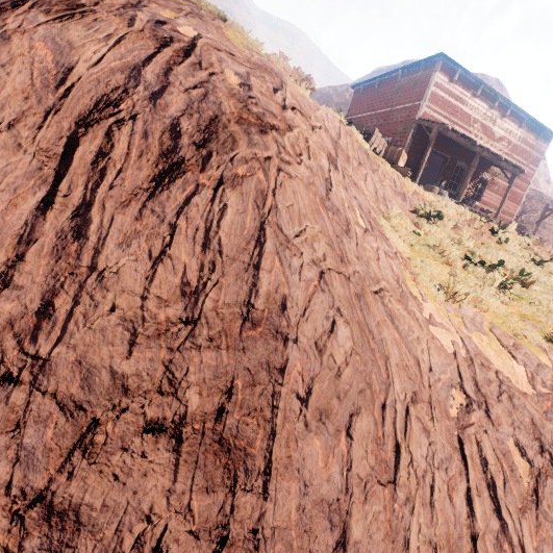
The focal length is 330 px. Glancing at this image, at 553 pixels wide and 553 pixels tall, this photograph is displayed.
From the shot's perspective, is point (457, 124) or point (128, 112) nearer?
point (128, 112)

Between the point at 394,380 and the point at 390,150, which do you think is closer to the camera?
the point at 394,380

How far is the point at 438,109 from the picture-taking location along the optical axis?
56.3 ft

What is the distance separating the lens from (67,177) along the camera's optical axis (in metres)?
2.87

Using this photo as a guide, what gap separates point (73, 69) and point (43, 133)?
816 millimetres

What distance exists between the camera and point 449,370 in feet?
12.4

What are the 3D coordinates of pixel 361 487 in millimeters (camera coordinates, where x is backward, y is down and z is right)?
(-2599, 1705, 689)

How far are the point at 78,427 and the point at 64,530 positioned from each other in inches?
24.6

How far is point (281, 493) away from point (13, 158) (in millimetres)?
3457

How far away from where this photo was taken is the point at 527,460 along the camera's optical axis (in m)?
3.27

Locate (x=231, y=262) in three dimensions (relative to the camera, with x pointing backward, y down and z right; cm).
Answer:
(-274, -11, -36)

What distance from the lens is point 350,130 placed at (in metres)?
9.30

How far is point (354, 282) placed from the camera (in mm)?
3481

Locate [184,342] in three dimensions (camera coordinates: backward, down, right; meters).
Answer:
(-2.53, 0.50, -0.69)

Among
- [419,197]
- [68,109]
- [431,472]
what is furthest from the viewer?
[419,197]

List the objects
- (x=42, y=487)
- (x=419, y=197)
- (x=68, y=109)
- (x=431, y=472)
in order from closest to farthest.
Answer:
1. (x=42, y=487)
2. (x=431, y=472)
3. (x=68, y=109)
4. (x=419, y=197)

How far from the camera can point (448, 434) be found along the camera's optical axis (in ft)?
10.4

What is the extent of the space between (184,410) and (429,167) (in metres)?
30.0

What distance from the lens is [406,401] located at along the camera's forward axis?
10.4ft

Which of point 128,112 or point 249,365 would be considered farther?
point 128,112

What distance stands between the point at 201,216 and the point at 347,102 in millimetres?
64088

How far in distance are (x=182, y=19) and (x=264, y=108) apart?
6.82 ft

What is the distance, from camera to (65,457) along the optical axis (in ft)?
7.36
